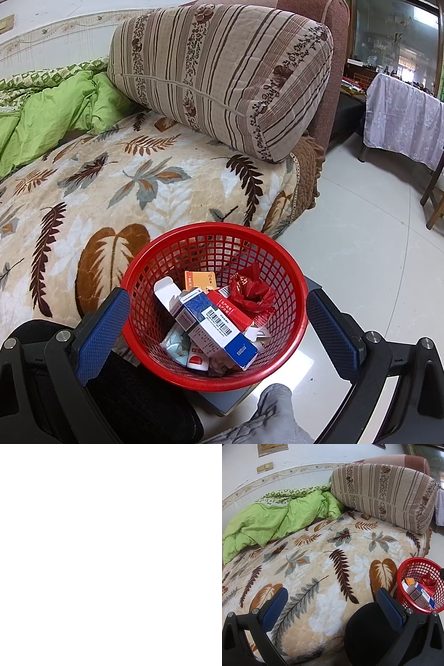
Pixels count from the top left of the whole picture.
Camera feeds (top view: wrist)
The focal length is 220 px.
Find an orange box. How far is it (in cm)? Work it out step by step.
Pixel: (201, 280)
Edge pixels: (184, 281), (216, 282)
Size in pixels = sqrt((216 - 184)**2 + (282 - 281)**2) = 32 px
Real size ~ 4.6 cm
Depth = focal length * real size / size in pixels = 220 * 4.6 / 32 = 31.6 cm
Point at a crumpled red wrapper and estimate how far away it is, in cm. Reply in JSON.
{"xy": [251, 290], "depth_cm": 28.0}
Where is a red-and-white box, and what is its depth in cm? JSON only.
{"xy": [230, 310], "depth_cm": 25.3}
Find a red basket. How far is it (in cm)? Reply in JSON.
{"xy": [215, 236], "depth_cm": 30.0}
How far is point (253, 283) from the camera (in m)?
0.29
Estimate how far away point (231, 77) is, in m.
0.35
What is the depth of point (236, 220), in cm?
37.9
